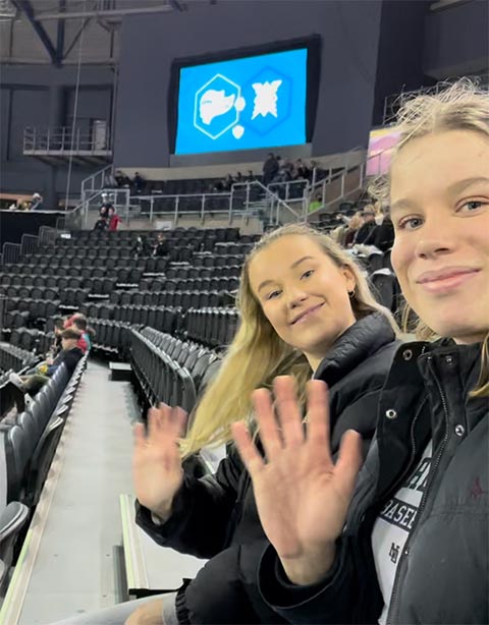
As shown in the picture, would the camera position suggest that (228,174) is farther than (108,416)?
Yes

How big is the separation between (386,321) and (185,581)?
1.60 ft

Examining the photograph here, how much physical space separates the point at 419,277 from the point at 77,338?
398 centimetres

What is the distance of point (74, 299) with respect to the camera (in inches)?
332

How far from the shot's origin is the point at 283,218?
9.20 m

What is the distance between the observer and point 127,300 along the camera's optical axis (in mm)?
7758

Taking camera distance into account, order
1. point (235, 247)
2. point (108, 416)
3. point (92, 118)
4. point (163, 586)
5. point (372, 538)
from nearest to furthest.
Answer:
point (372, 538), point (163, 586), point (108, 416), point (235, 247), point (92, 118)

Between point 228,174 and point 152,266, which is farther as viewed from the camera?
point 228,174

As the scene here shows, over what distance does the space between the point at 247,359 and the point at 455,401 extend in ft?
2.03

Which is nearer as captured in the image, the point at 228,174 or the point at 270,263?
the point at 270,263

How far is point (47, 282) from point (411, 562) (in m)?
9.15

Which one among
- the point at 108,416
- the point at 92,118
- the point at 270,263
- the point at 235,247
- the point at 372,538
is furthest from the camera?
the point at 92,118

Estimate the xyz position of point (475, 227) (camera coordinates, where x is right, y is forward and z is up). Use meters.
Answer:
(0.19, 0.54, 0.07)

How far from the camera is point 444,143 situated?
0.57 m

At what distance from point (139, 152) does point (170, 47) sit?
2.04 m

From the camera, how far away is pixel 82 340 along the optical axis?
457 centimetres

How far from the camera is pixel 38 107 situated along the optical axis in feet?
48.9

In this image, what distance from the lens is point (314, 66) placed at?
10.5 meters

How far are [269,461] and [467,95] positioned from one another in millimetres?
409

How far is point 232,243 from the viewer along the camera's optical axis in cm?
875

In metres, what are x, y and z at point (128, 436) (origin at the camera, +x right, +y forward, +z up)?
(-0.58, 3.28, -0.62)

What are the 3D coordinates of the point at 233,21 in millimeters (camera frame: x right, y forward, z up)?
(-191, 11617, 5183)

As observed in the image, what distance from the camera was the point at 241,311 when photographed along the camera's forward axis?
1.11m
